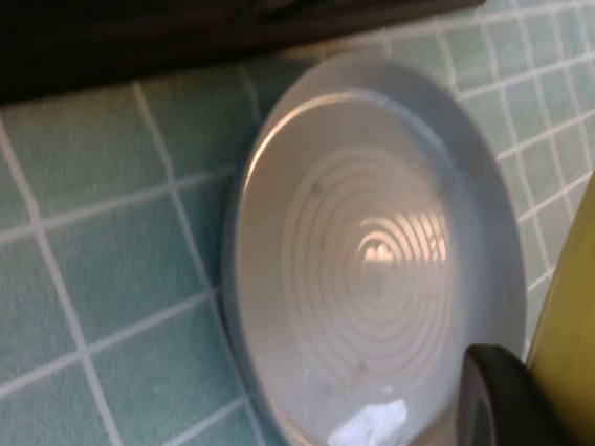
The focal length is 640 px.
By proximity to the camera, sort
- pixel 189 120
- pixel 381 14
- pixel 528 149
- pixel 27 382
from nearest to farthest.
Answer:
1. pixel 27 382
2. pixel 189 120
3. pixel 381 14
4. pixel 528 149

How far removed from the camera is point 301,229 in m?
0.257

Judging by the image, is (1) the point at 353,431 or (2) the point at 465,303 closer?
(1) the point at 353,431

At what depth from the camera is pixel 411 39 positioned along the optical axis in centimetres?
32.7

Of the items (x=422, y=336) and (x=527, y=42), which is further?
(x=527, y=42)

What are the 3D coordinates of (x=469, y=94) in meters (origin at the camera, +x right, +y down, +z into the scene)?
(0.095, -0.071, 0.355)

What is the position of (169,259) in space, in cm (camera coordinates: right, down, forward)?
(-4.4, 1.3, 22.0)

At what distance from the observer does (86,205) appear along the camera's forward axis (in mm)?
203

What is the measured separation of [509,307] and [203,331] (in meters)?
0.173

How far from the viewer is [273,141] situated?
0.253m

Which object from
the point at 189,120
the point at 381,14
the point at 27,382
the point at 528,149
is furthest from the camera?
the point at 528,149

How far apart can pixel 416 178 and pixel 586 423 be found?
22.6 centimetres

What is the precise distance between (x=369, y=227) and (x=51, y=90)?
0.478 ft

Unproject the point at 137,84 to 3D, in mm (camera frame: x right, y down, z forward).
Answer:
(-56, -49, 224)

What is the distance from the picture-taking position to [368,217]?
0.933ft

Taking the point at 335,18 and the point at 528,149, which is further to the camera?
the point at 528,149

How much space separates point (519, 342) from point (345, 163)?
129mm

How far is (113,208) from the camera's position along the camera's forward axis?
20.9cm

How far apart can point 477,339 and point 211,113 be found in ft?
0.578

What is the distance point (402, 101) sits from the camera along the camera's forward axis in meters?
0.303

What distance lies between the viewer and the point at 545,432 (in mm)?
83

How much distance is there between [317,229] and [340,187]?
23mm

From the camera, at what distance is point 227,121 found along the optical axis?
0.813 feet
